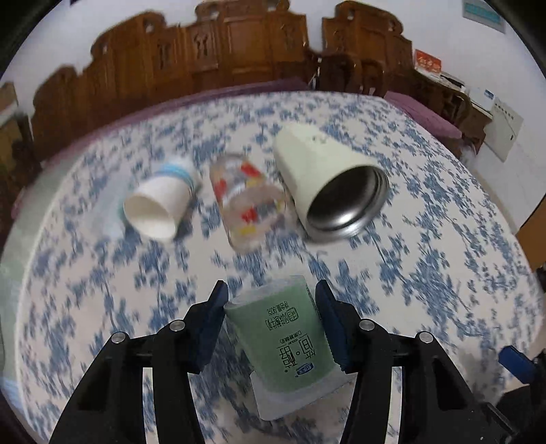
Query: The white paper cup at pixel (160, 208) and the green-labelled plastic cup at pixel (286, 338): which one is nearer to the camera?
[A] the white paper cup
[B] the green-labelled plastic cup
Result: B
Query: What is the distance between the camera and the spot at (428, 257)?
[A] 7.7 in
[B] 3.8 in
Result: A
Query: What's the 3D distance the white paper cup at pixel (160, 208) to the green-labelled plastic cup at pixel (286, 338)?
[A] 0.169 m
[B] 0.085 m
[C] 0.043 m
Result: A
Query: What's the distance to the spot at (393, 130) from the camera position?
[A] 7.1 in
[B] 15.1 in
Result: B
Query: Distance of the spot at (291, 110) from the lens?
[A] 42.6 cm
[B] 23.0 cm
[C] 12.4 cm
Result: A
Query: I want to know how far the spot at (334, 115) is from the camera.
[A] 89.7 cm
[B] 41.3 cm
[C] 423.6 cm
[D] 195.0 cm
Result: B
